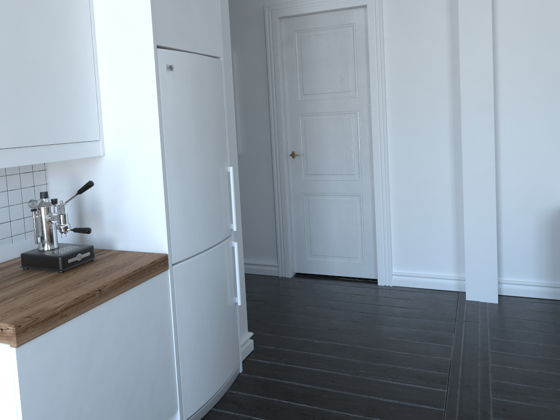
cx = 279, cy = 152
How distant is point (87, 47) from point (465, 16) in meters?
2.64

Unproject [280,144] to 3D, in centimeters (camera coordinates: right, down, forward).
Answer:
(0, -8, 434)

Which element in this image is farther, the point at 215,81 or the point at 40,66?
the point at 215,81

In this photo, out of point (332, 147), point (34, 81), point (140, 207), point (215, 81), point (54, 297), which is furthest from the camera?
point (332, 147)

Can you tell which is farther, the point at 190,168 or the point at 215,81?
the point at 215,81

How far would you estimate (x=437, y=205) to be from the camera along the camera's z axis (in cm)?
389

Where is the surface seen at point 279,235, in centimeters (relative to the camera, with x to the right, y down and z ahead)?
(0, 76, 442)

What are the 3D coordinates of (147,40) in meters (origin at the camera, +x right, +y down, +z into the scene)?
(-0.59, -0.49, 2.12)

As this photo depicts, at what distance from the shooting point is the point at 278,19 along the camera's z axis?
4.27 meters

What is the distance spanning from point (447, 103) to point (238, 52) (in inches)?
74.8

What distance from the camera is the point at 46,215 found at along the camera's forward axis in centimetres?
206

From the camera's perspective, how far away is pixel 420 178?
3.92m

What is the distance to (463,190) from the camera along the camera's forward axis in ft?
11.9

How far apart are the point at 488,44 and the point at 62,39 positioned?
111 inches

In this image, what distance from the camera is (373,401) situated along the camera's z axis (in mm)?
2454

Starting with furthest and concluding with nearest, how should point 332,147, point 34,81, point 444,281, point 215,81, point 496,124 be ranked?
point 332,147 → point 444,281 → point 496,124 → point 215,81 → point 34,81

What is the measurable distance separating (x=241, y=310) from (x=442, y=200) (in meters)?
1.88

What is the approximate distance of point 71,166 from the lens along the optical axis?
92.8 inches

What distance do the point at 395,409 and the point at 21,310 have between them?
1792mm

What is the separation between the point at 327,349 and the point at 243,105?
2.30 m

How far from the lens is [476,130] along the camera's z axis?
3.54 metres

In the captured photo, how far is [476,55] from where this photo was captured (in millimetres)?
3500
